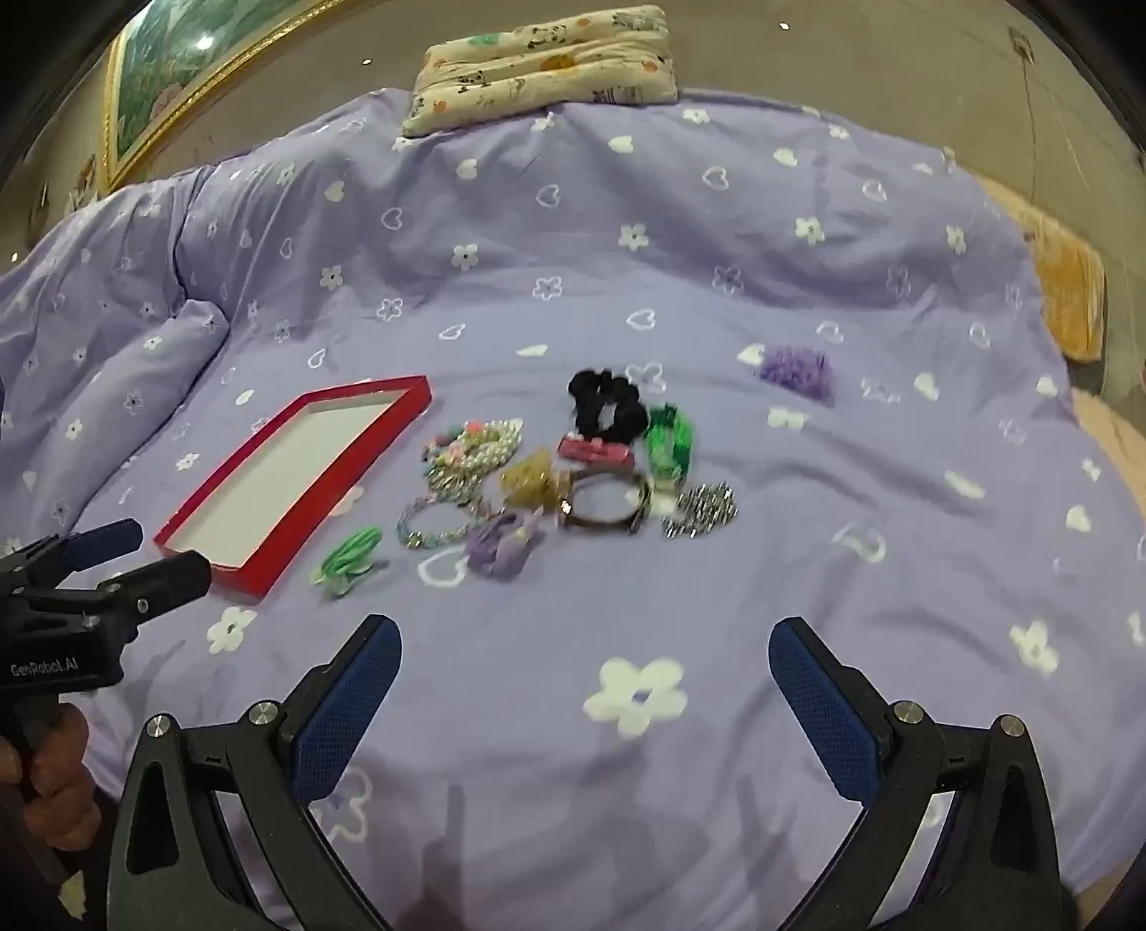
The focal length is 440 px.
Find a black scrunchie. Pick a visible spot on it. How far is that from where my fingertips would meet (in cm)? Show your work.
Where the fingertips would meet: at (586, 613), depth ≈ 12.9 cm
Black scrunchie: at (591, 389), depth ≈ 36.2 cm
Ahead = object depth − fingertip depth = 36.2 − 12.9 = 23.3 cm
Right of the fingertips ≈ 0.6 cm
Down from the fingertips ≈ -12.2 cm
Straight-line distance = √(ahead² + right² + down²) = √(23.3² + 0.6² + (-12.2)²) = 26.3 cm
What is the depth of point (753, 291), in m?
0.499
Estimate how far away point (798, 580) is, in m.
0.203
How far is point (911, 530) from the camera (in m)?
0.223
